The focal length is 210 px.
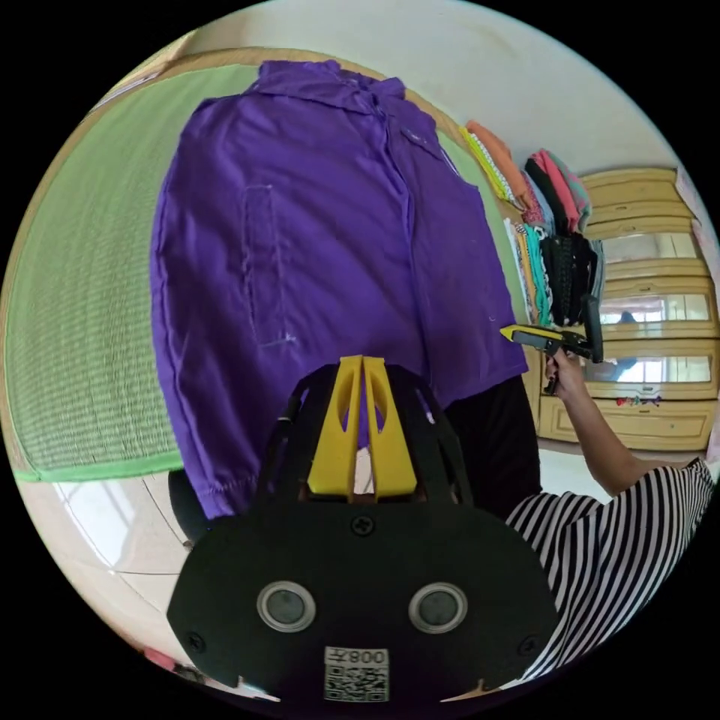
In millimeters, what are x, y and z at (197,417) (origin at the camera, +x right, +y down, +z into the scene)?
(-132, 41, 135)

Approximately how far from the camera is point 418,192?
264mm

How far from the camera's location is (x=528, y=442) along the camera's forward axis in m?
0.312

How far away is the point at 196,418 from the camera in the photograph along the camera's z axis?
0.439 ft

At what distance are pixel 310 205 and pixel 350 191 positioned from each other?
0.207ft

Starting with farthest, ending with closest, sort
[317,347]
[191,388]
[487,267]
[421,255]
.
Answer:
[487,267] > [421,255] > [317,347] > [191,388]

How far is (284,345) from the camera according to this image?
17.7cm

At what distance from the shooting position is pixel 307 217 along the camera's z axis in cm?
18.3

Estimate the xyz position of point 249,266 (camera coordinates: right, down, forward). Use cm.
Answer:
(-10.0, -8.8, 15.9)

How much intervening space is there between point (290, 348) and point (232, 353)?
1.98 inches

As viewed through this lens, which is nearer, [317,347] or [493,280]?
[317,347]

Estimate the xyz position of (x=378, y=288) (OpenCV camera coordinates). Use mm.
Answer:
(17, -86, 224)

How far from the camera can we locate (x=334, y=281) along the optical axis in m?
0.199

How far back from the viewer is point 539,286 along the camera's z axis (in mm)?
500

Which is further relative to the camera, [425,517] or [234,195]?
[234,195]

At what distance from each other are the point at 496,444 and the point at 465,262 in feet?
1.069

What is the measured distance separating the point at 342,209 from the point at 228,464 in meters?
0.282

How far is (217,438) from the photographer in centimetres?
14.2

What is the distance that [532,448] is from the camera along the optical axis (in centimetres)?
31.1

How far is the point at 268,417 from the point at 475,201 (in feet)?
1.969

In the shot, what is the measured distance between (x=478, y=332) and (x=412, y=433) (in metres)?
0.312

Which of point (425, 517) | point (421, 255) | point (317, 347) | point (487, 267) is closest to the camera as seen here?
point (425, 517)

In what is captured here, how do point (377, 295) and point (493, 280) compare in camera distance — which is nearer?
point (377, 295)
